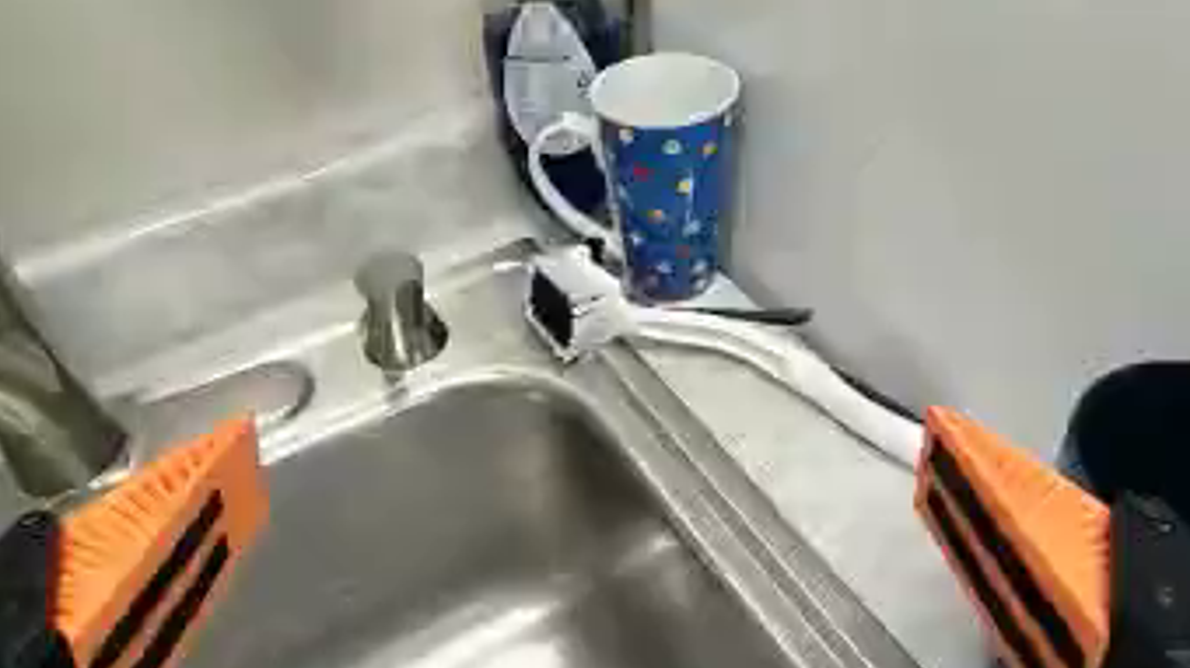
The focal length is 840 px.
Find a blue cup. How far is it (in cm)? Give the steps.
Location: (673, 201)
Endpoints: (620, 259), (640, 57)
Span in pixels = sqrt((640 - 620)^2 + (259 - 57)^2) = 203 px
Actual span: about 12.8 cm
Depth = focal length * actual span / span in pixels = 840 * 12.8 / 203 = 53.0 cm
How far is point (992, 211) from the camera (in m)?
0.36
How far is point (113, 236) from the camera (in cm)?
50.7
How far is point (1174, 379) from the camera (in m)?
0.27
